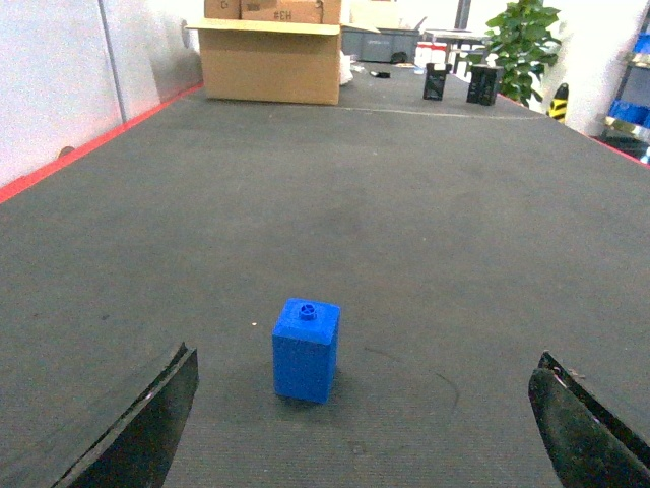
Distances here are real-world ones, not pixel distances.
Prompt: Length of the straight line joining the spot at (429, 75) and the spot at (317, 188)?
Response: Roughly 1.026 metres.

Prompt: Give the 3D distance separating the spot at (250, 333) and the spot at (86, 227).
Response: Roughly 0.341 metres.

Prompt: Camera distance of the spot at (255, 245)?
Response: Depth: 0.552 metres.

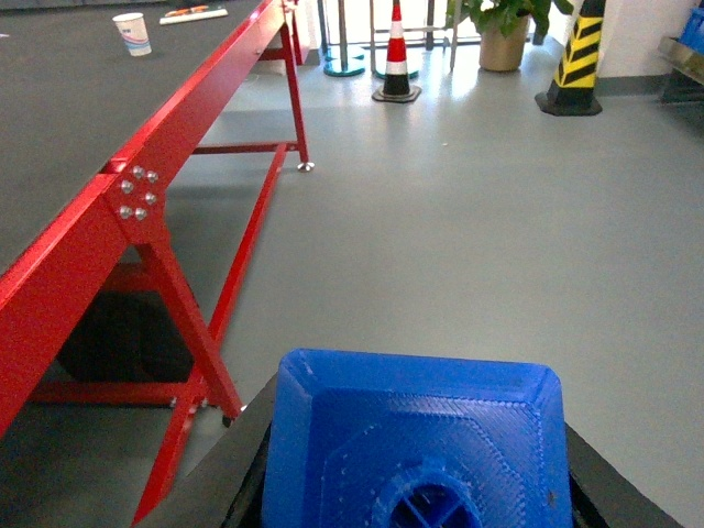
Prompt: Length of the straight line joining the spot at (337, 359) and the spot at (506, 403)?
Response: Roughly 0.026 metres.

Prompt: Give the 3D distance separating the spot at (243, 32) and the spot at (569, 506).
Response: Roughly 1.443 metres.

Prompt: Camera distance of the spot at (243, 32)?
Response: Depth: 1.255 metres.

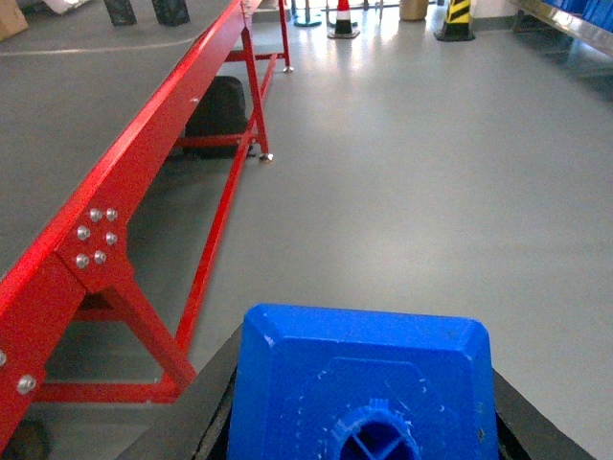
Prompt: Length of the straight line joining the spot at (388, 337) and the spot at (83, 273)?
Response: Roughly 0.569 metres.

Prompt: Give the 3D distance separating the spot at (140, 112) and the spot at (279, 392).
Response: Roughly 0.833 metres.

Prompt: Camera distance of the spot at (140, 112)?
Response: Depth: 0.767 metres.

